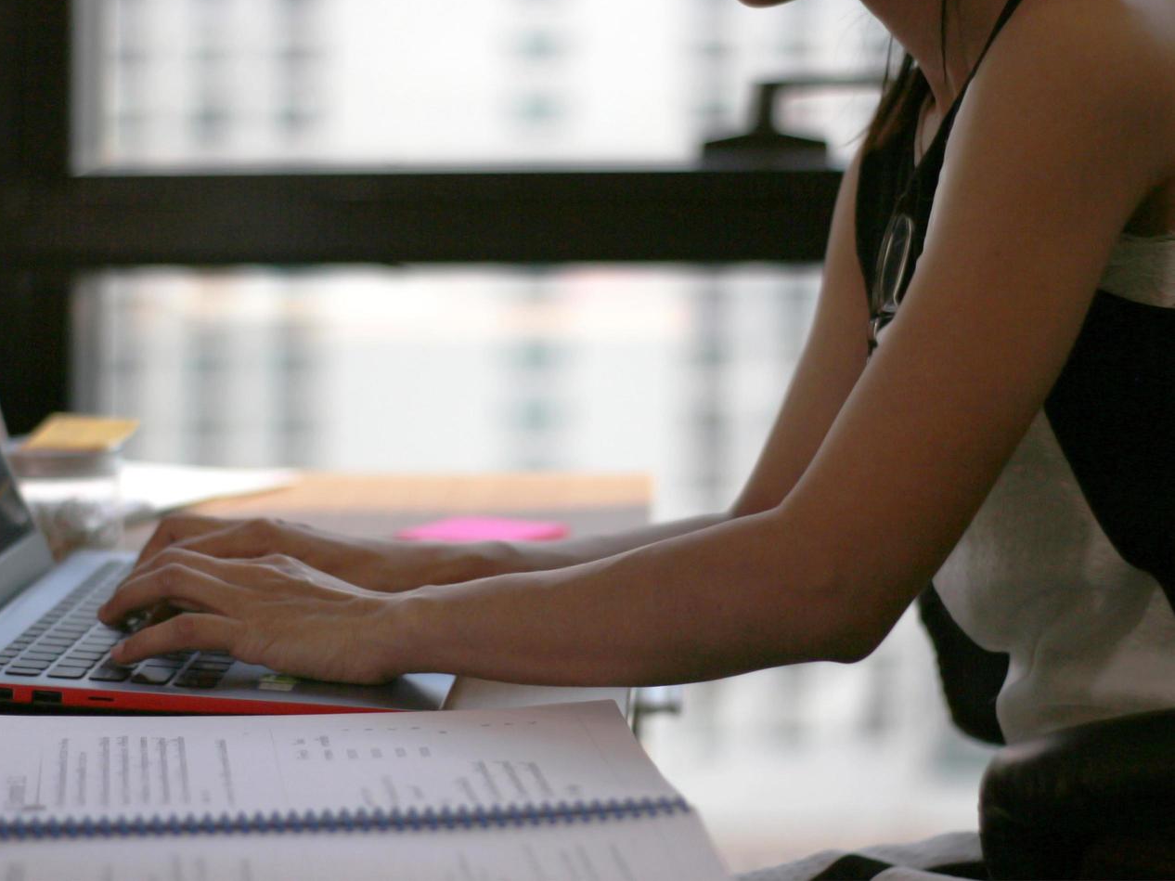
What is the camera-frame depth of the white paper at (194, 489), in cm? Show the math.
Edges: (116, 480), (296, 480)
True span across the view ≈ 11.8 cm
Span in the image = 296 - 116 = 180 px
Focal length ≈ 3290 px
Distance = focal length · true span / span in the image = 3290 · 11.8 / 180 = 215.7 cm
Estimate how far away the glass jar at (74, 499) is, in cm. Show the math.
Edges: (61, 450), (61, 558)
True span across the view ≈ 6.1 cm
Span in the image = 558 - 450 = 108 px
Distance = focal length · true span / span in the image = 3290 · 6.1 / 108 = 185.8 cm
